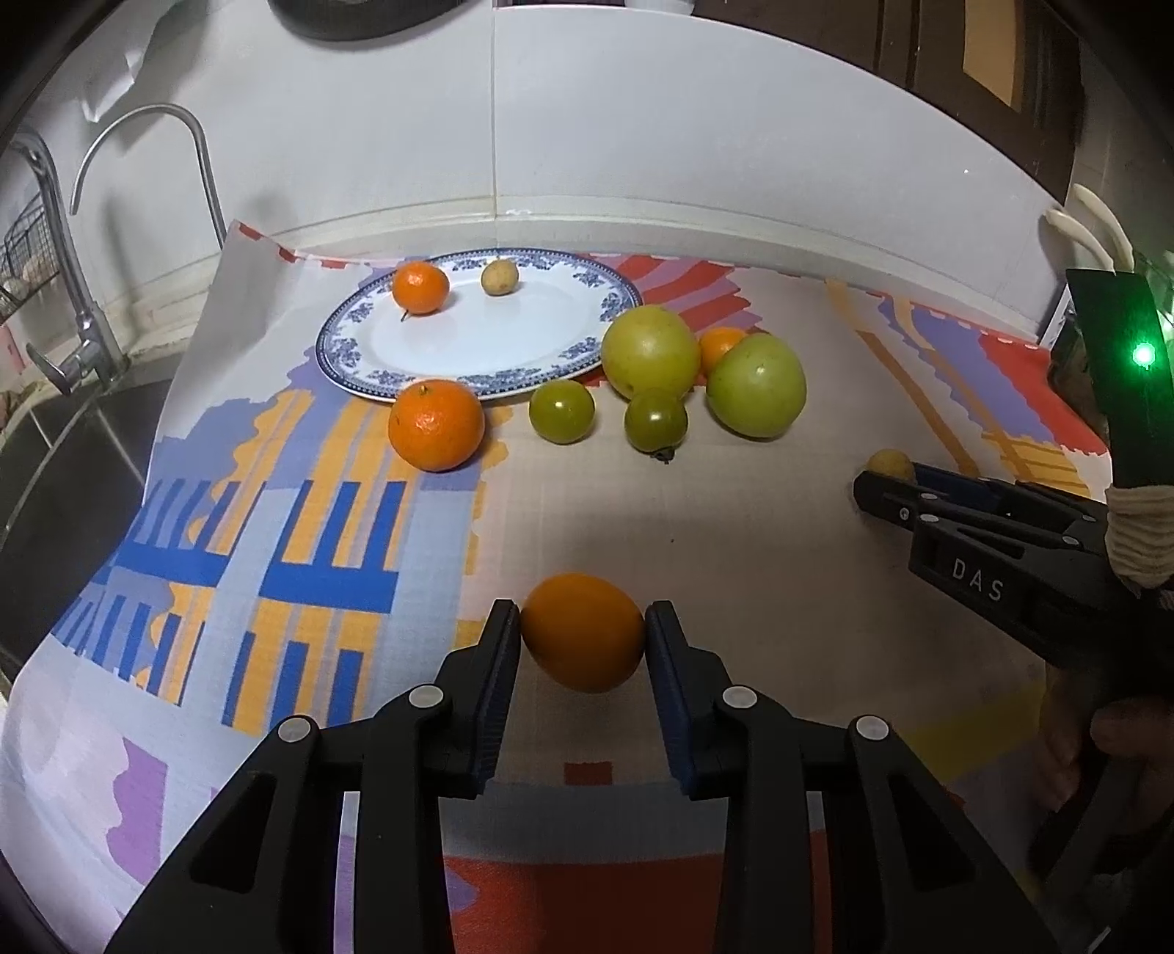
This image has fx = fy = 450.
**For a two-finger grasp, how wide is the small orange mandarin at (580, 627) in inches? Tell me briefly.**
About 1.3 in, judging by the image.

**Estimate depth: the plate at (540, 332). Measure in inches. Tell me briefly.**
Depth: 10.4 in.

